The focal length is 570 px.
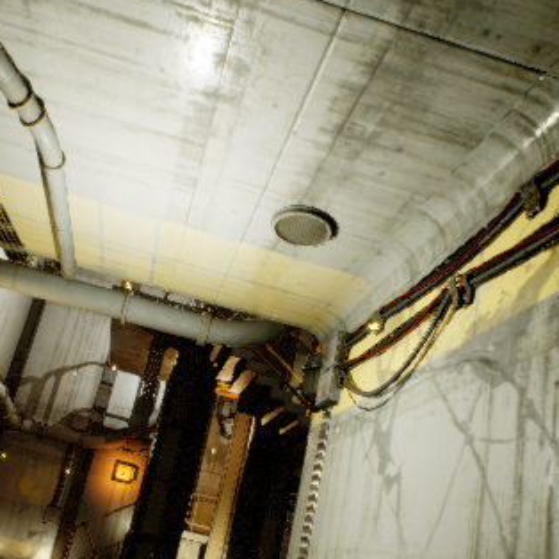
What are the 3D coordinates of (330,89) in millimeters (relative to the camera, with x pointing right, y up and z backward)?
(409, 1692, -5910)

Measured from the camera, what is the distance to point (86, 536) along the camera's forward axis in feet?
59.7

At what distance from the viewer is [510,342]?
206 inches

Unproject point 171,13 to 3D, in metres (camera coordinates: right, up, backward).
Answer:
(-0.99, 2.25, -5.41)

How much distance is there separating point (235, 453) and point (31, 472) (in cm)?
754

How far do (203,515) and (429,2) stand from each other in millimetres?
18539

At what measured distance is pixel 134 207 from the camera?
8.06 meters

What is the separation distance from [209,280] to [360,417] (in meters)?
3.42

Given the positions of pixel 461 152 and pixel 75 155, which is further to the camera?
pixel 75 155

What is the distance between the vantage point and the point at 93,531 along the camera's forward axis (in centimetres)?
1833

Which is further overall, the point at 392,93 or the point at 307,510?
the point at 307,510

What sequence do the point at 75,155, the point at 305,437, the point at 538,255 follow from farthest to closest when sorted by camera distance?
the point at 305,437
the point at 75,155
the point at 538,255

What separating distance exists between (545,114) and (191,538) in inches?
635

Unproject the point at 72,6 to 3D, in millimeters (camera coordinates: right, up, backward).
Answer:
(-1906, 2395, -5463)

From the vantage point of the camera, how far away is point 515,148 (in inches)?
240

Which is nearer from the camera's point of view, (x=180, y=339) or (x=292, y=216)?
(x=292, y=216)

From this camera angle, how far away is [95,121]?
6698 millimetres

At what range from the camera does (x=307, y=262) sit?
860 cm

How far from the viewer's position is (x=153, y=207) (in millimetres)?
7981

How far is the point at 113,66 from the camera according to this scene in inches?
236

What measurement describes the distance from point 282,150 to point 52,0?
104 inches

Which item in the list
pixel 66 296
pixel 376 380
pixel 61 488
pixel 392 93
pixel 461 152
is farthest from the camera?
pixel 61 488

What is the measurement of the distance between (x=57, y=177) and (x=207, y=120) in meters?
2.21
